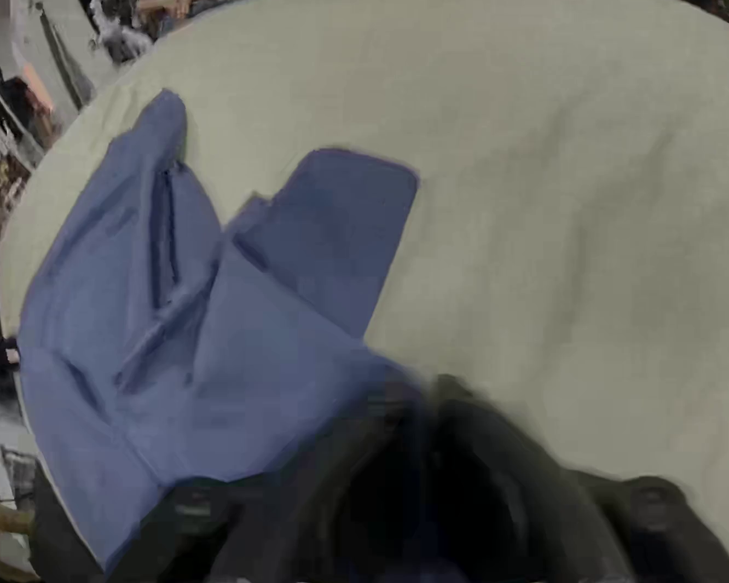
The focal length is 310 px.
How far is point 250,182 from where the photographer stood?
20.0 centimetres

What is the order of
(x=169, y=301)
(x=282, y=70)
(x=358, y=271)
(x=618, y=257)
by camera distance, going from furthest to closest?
(x=282, y=70)
(x=169, y=301)
(x=358, y=271)
(x=618, y=257)

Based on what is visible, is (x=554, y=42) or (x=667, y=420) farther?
(x=554, y=42)

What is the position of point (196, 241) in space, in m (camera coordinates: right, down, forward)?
(-0.146, -0.038, 0.245)

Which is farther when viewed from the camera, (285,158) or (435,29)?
(435,29)

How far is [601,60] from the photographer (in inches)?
6.72

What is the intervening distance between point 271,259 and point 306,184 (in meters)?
0.065

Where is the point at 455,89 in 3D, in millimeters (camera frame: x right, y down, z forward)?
(64, -149, 190)

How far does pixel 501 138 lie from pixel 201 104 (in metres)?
0.337

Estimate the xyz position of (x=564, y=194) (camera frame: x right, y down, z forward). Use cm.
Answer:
(10.4, -4.9, 13.3)

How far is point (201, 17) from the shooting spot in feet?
2.634

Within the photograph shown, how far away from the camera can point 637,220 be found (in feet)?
0.377

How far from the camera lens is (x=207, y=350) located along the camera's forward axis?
20.7 centimetres

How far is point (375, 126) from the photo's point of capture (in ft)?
0.627

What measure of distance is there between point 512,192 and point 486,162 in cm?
2.7

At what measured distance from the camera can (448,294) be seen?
0.132m

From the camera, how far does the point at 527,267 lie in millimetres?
125

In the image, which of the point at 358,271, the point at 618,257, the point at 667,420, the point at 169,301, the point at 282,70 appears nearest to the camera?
the point at 667,420

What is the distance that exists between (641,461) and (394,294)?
0.133 meters

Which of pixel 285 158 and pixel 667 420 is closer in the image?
pixel 667 420

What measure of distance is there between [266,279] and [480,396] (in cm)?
15.7

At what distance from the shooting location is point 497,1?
26.8cm

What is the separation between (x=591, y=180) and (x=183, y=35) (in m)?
1.169
